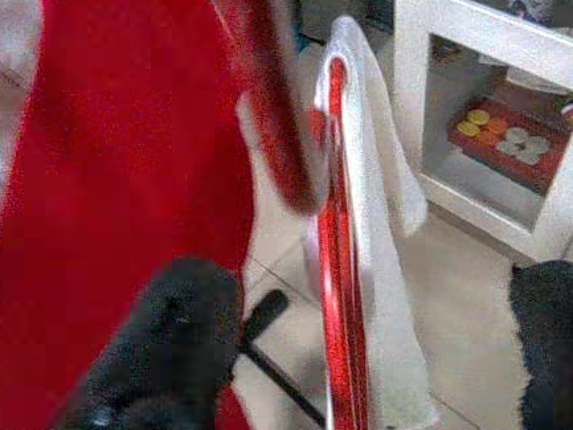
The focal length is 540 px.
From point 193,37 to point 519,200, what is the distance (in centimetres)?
75.8

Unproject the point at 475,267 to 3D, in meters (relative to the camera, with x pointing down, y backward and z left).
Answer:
(0.101, -0.989, -0.363)

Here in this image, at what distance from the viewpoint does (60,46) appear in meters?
0.281

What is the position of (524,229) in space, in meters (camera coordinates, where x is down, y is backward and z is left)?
(0.025, -0.906, -0.421)

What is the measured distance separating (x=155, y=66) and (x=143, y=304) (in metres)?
0.273

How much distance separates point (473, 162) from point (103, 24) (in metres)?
0.839

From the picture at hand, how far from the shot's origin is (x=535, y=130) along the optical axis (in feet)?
3.088

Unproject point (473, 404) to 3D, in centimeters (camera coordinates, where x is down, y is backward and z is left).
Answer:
(31.7, -85.8, -31.3)

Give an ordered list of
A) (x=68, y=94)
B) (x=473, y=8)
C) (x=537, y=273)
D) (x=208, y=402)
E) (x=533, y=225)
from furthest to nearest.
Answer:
(x=533, y=225)
(x=473, y=8)
(x=68, y=94)
(x=537, y=273)
(x=208, y=402)

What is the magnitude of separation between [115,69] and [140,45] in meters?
0.023

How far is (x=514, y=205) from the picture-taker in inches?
36.66

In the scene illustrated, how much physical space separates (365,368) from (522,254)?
0.938m

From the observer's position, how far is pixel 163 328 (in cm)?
7.6

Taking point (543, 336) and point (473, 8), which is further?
point (473, 8)

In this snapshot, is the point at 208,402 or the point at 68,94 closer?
the point at 208,402

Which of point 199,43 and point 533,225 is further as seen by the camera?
point 533,225

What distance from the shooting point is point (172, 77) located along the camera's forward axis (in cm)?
34.3

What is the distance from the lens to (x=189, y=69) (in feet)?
1.170

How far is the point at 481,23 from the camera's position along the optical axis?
699mm

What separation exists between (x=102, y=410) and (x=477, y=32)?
757 millimetres

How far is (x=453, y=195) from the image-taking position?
0.970 meters

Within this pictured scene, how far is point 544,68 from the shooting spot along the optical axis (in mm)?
689

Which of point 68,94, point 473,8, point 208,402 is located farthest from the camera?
point 473,8
